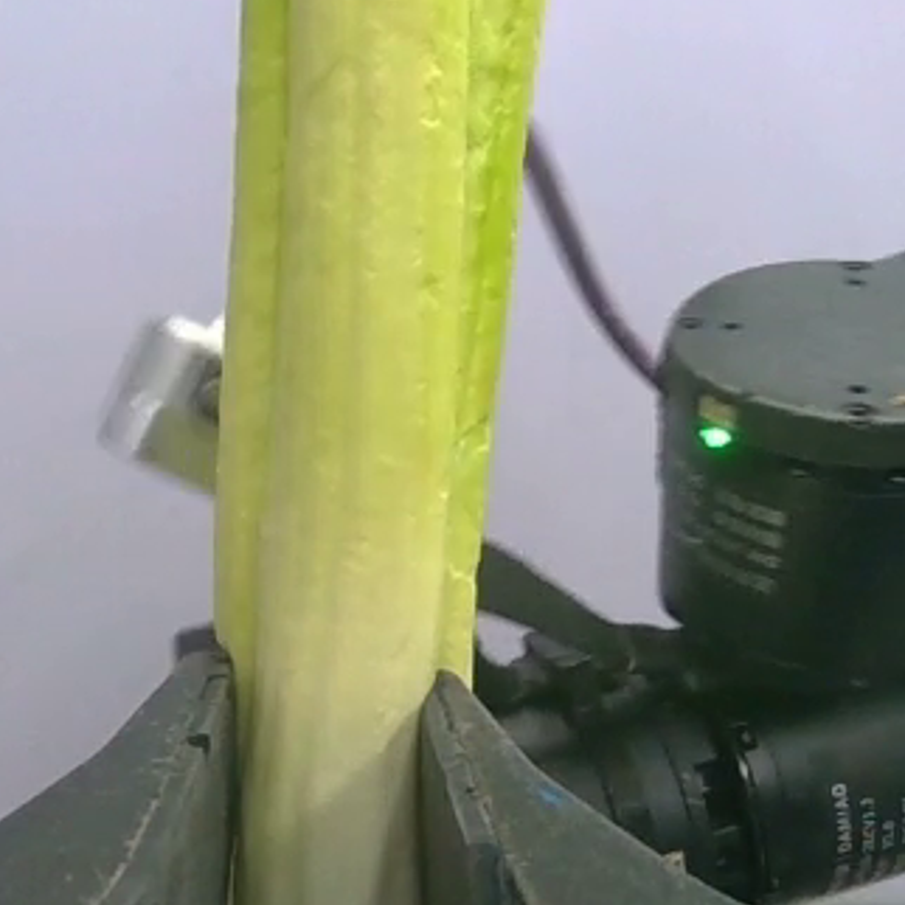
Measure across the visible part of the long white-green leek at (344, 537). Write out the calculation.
Actual size ≈ 2.9 cm
Opposite edges: (217, 532), (478, 543)
Apparent size = √((478 - 217)² + (543 - 532)²) = 261 px
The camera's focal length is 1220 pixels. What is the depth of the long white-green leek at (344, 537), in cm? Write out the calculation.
Depth = focal length · actual size / apparent size = 1220 · 2.9 / 261 = 13.6 cm
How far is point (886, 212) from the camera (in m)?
0.56
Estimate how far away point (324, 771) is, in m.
0.13
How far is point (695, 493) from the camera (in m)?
0.19
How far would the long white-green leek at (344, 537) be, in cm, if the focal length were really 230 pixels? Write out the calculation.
Depth = focal length · actual size / apparent size = 230 · 2.9 / 261 = 2.6 cm
